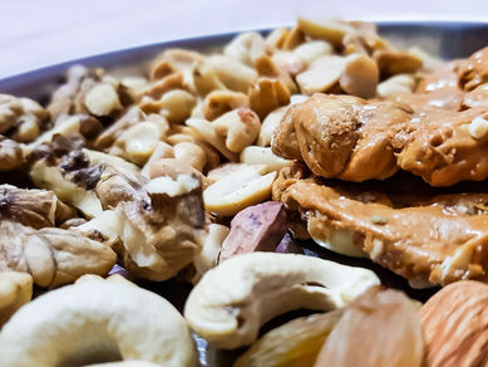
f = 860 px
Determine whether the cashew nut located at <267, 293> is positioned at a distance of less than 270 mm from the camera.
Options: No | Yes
Yes
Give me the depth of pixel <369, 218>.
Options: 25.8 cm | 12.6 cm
12.6 cm
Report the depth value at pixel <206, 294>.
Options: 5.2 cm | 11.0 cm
11.0 cm
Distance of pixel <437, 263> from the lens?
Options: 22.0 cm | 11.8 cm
11.8 cm
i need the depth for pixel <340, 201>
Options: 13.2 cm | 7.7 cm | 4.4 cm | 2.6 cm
13.2 cm
